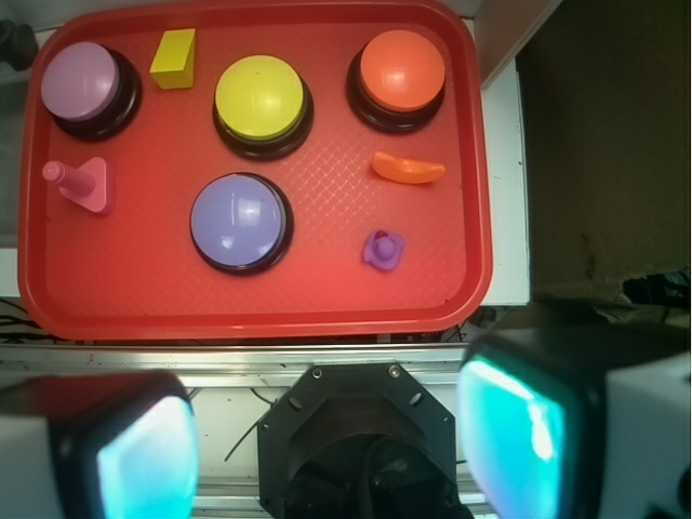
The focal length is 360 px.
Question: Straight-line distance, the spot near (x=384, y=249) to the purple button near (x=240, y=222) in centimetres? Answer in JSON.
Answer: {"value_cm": 11.6}

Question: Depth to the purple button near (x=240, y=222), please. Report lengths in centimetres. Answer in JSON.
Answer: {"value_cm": 28.3}

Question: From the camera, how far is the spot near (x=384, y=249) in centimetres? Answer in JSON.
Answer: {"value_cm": 28.6}

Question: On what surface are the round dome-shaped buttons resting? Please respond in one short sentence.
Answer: They are resting on a red tray with a raised rim.

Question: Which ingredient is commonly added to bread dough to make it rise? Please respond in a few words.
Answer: Yeast.

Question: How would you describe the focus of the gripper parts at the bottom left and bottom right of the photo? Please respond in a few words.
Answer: Blurry and out of focus.

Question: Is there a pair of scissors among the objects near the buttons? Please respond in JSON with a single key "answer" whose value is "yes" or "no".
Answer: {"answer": "no"}

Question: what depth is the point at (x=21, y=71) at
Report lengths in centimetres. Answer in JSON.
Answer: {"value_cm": 30.5}

